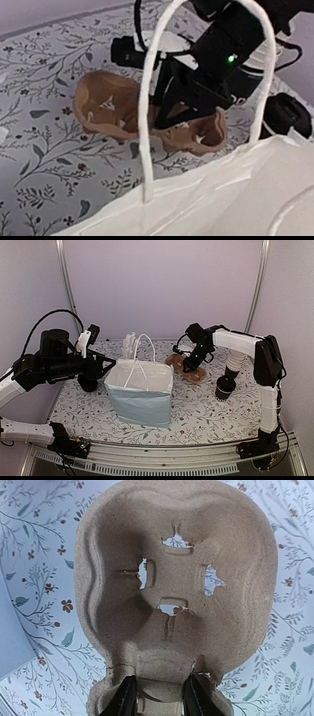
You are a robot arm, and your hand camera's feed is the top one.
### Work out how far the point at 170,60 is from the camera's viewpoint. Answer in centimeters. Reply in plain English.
The point at 170,60 appears at a camera distance of 42.4 cm.

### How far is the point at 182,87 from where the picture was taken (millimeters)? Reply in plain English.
The range from the camera to the point at 182,87 is 410 mm.

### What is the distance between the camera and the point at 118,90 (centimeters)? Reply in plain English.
The distance between the lens and the point at 118,90 is 49.7 cm.

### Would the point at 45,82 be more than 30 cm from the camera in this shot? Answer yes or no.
yes

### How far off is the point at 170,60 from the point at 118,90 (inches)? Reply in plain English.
Measured point to point, the point at 118,90 and the point at 170,60 are 4.1 in apart.

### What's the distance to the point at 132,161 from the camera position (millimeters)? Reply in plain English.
From the viewpoint of this photo, the point at 132,161 is 523 mm away.

